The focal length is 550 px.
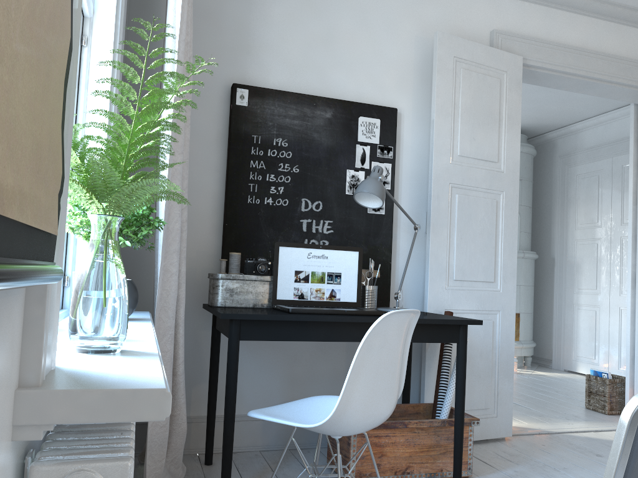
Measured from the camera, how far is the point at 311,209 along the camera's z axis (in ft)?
9.80

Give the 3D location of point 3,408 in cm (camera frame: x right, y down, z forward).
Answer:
(-36, 18, 62)

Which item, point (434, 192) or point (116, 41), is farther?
point (434, 192)

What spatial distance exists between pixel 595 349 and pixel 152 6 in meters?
5.37

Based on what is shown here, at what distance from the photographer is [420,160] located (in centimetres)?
327

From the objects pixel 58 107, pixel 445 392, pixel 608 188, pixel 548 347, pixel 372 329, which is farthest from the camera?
pixel 548 347

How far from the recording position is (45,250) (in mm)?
610

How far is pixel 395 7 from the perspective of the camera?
3254 mm

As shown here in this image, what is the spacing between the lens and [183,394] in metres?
2.15

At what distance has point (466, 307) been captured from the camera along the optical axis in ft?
10.4

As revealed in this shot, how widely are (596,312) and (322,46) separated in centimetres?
442

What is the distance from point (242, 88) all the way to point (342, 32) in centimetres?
71

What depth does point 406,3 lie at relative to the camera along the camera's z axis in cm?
328

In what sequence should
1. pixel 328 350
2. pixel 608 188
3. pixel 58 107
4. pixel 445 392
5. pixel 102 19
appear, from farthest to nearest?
pixel 608 188 > pixel 328 350 > pixel 445 392 > pixel 102 19 > pixel 58 107

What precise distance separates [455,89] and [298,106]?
93 centimetres

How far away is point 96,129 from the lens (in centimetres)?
188

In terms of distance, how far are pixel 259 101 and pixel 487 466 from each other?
2223mm

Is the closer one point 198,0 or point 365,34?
point 198,0

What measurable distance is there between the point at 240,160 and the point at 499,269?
5.43 ft

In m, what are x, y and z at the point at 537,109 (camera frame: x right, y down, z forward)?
(2.31, -1.48, 5.84)

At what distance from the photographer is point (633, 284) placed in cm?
408

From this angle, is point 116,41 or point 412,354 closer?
point 116,41

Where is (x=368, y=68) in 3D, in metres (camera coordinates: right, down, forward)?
(0.29, -1.04, 3.19)
